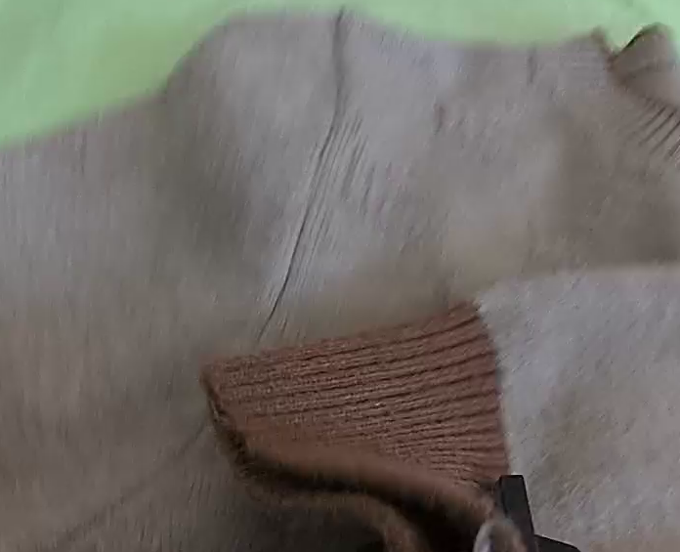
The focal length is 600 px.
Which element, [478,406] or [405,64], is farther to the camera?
[405,64]

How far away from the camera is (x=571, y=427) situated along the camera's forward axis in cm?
13.3

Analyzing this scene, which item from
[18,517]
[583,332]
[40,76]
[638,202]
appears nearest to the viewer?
[18,517]

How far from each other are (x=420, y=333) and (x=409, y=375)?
11 mm

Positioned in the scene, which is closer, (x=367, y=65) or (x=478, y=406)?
(x=478, y=406)

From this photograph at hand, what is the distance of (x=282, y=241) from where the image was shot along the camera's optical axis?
14.7 centimetres

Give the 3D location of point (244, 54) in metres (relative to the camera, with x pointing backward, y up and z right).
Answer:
(-0.170, 0.065, -0.030)

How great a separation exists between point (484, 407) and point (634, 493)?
43 millimetres

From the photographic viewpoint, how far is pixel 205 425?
5.06 inches

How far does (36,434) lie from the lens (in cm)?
12.7

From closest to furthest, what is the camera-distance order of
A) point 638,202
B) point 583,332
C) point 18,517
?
1. point 18,517
2. point 583,332
3. point 638,202

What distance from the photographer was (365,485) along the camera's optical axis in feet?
0.345

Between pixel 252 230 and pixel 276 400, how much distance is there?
1.73 inches

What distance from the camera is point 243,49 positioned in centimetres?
17.1

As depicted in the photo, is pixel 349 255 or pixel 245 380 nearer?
pixel 245 380

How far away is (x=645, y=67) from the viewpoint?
21.1cm

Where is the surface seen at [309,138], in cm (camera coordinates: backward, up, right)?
(-16.2, 3.7, -0.9)

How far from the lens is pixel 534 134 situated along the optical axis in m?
0.191

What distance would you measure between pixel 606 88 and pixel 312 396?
16.2 centimetres

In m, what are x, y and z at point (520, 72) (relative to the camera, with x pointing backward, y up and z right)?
(-0.206, 0.076, 0.063)

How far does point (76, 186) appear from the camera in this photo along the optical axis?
0.170 metres

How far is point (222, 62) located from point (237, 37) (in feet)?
0.037

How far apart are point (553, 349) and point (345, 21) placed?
4.78 inches
